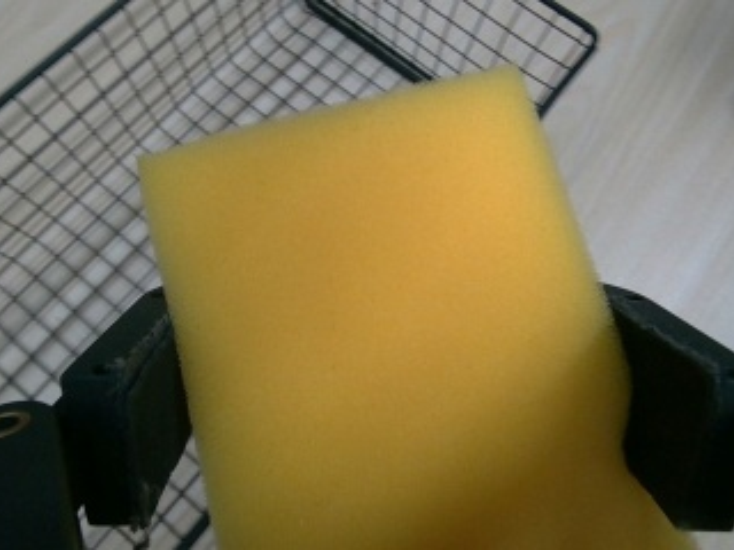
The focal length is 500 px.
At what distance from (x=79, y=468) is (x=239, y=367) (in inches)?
0.97

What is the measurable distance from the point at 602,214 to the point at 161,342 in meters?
0.238

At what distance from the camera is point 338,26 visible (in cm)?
27.1

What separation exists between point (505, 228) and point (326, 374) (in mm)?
37

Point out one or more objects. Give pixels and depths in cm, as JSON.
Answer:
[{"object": "sponge", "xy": [386, 333], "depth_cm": 7.6}, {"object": "basket", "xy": [5, 230], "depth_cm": 22.7}]

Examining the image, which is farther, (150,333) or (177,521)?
(177,521)

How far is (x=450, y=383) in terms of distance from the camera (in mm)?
76

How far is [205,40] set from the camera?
0.854ft

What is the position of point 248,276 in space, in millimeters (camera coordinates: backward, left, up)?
(-77, 18, 0)

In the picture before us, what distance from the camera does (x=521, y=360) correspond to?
0.078 metres

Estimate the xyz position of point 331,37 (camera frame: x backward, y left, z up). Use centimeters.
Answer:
(-27.0, 2.0, 12.9)

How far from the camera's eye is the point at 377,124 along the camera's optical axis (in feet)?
0.271

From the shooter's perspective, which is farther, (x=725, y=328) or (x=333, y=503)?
(x=725, y=328)

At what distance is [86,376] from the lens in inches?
2.43

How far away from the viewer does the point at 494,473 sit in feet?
0.245

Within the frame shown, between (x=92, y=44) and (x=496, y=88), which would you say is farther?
(x=92, y=44)

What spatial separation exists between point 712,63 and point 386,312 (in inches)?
12.08

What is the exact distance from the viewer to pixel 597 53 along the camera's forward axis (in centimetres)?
28.1
